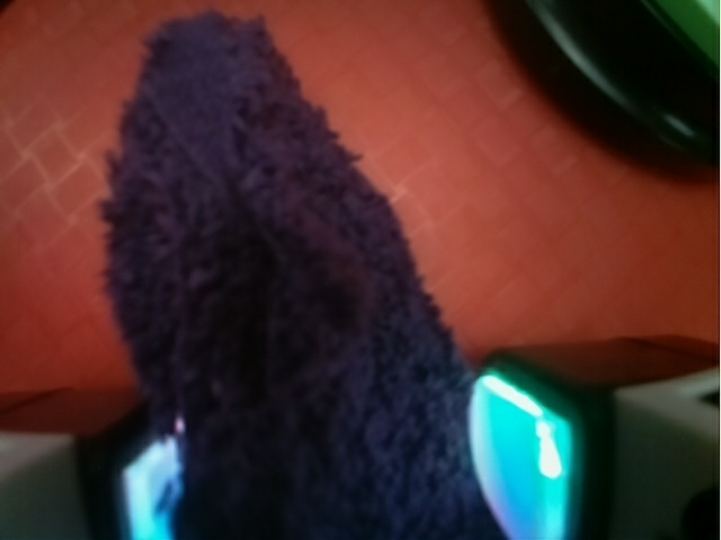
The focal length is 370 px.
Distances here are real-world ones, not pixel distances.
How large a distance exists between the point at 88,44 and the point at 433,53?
0.07 m

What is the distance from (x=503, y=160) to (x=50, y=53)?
0.329ft

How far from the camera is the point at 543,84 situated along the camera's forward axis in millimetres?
76

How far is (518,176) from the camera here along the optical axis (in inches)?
3.02

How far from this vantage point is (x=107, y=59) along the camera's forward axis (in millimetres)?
73

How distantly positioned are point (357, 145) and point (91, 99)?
5.6 centimetres

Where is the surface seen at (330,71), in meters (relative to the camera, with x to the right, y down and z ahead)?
(-0.002, -0.042, 0.075)

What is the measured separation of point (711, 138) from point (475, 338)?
62 mm

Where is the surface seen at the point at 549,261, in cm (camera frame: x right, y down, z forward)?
(4.4, -0.3, 7.7)

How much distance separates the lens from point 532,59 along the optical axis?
0.247ft

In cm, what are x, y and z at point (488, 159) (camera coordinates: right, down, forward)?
(3.0, -2.4, 7.6)

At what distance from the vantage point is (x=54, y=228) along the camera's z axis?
0.236 feet

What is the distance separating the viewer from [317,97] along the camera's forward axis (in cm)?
7.4

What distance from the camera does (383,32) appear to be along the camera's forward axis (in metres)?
0.08

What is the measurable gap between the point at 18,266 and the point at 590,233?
4.73 inches

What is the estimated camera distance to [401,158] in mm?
75

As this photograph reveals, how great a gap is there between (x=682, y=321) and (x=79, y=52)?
0.480 ft

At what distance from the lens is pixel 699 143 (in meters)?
0.07
